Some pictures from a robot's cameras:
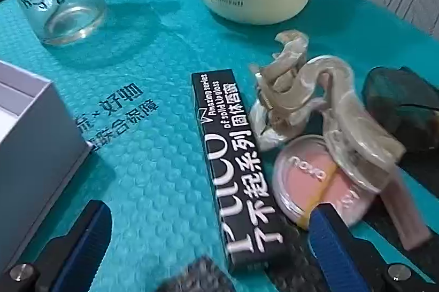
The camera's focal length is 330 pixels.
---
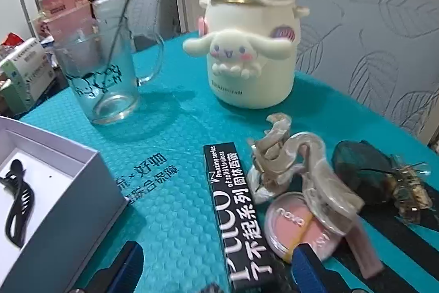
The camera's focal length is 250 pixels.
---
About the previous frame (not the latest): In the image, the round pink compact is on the right.
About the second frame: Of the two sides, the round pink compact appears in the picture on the right.
